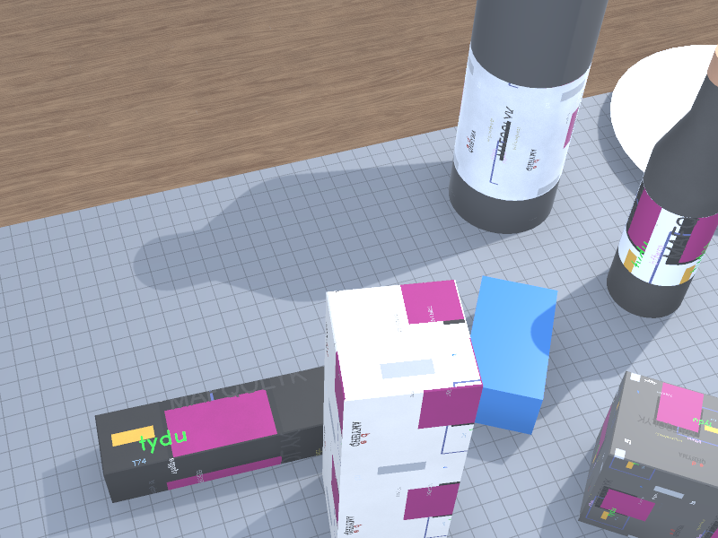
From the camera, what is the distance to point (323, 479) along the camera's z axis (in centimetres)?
69.1

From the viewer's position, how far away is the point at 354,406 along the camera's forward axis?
0.506 m

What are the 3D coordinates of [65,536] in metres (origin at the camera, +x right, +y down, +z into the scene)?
(-0.188, 0.172, 0.664)

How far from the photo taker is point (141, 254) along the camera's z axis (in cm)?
81.3

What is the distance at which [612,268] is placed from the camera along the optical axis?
796 millimetres

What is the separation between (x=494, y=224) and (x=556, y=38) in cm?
18.9

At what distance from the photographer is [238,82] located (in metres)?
2.201

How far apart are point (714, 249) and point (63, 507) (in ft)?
1.758

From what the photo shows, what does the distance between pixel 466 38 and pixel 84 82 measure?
2.753 ft

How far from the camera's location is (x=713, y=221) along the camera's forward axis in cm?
71.3

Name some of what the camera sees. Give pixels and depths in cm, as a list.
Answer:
- block (512, 351): 71.2 cm

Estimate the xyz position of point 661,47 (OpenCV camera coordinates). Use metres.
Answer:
(0.680, -0.497, 2.326)

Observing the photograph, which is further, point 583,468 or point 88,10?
point 88,10

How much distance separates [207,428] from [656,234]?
0.336 meters

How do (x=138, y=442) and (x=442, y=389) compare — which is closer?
(x=442, y=389)

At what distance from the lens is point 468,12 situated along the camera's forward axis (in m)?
2.382

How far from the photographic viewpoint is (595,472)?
0.660 m

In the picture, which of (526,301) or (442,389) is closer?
(442,389)
